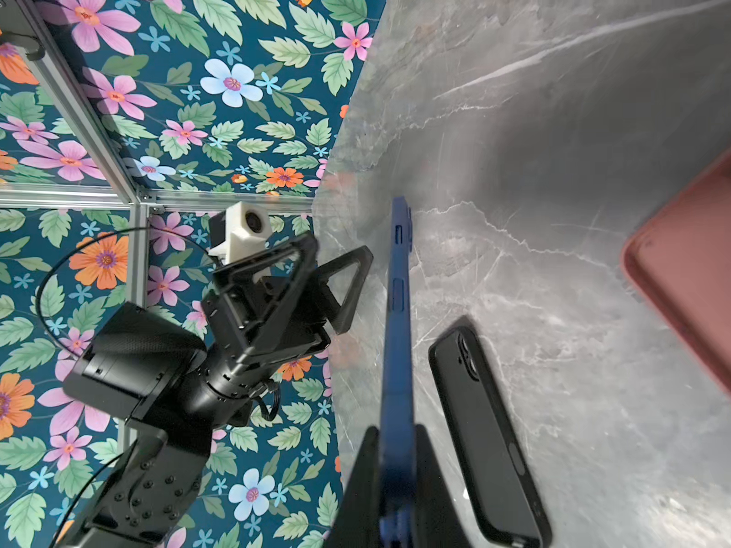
Of the two, the spot at pixel (498, 529) and the dark blue phone at (397, 308), the farther is the spot at pixel (498, 529).
The camera sees the spot at pixel (421, 142) at a depth of 0.314 m.
The camera sees the spot at pixel (642, 443) at a depth of 0.143 m.
The actual distance between the spot at pixel (659, 271) and the dark blue phone at (397, 308) is close to 0.127 m.
From the viewpoint of this photo, the spot at pixel (150, 195) is 0.769 m away.
In camera coordinates, the spot at pixel (238, 313) has a depth of 0.214 m.
Given the spot at pixel (659, 271) and the spot at pixel (218, 374), the farther one from the lens is the spot at pixel (218, 374).
The distance separating the spot at pixel (238, 313) and the spot at pixel (642, 443) is roughly 0.239 m.
